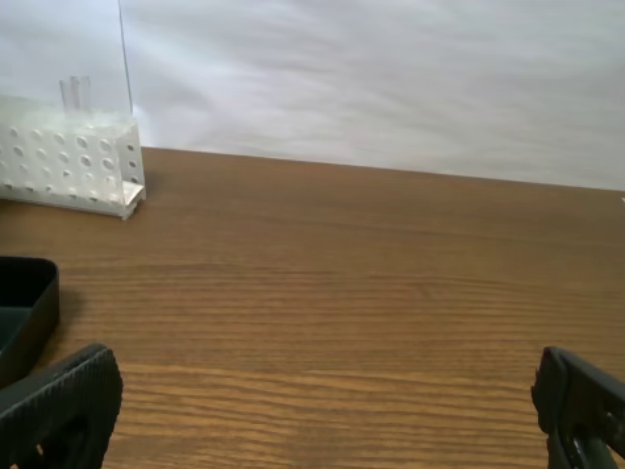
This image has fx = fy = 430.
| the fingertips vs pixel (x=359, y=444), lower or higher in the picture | higher |
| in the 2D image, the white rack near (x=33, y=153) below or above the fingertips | above |
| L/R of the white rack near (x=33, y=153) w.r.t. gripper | left |
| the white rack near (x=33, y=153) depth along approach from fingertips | 30.5 centimeters |
